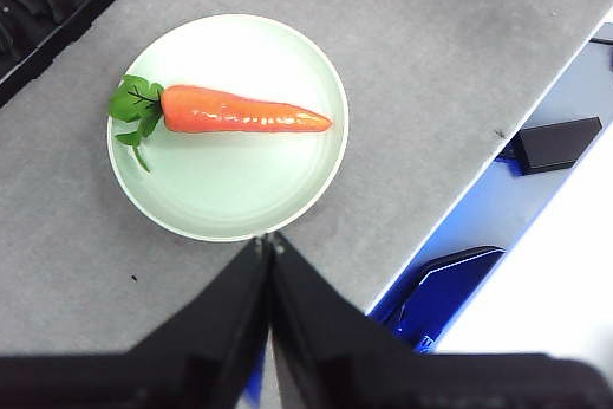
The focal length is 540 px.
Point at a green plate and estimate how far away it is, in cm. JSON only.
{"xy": [216, 187], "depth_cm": 44.6}
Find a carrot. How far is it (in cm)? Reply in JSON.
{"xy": [190, 108], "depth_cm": 43.5}
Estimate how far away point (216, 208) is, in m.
0.44
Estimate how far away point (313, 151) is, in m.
0.45
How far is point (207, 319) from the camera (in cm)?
8.8
